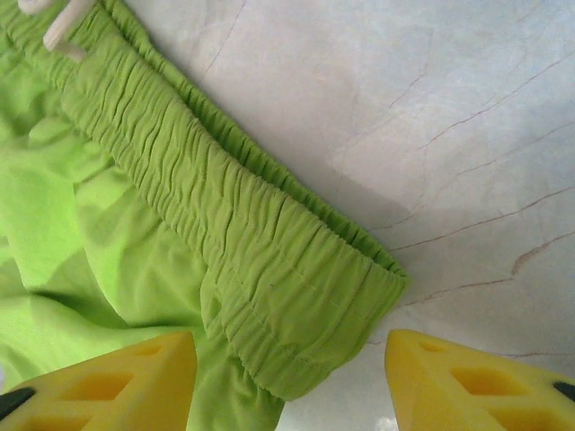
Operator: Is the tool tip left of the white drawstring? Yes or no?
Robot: No.
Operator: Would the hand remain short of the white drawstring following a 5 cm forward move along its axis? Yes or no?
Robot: Yes.
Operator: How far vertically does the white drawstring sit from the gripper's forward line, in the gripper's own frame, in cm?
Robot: up 8.0
